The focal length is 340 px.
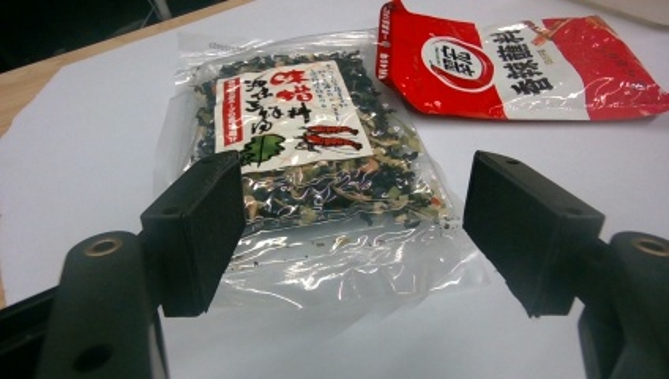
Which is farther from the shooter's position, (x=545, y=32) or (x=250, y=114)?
(x=545, y=32)

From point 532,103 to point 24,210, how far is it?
14.55 inches

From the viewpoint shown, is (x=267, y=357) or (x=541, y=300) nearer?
(x=541, y=300)

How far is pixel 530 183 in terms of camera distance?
0.09 meters

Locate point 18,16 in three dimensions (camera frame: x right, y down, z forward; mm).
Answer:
(-1389, -762, 1501)

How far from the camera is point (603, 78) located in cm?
25.6

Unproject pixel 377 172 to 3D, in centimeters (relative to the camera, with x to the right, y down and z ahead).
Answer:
(2.6, -1.0, 20.8)

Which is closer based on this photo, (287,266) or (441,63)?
(287,266)

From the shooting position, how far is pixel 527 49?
30.4cm

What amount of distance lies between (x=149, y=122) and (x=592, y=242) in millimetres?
301

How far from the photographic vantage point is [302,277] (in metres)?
0.17

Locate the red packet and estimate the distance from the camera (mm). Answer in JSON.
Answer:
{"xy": [512, 65], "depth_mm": 294}

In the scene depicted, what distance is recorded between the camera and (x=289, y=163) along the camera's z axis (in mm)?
208

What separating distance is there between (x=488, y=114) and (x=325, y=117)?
124 mm

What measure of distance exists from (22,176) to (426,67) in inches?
12.76

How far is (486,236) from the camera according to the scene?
0.10 metres

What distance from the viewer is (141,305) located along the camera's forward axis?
2.25 inches

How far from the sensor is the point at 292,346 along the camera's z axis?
16.5cm
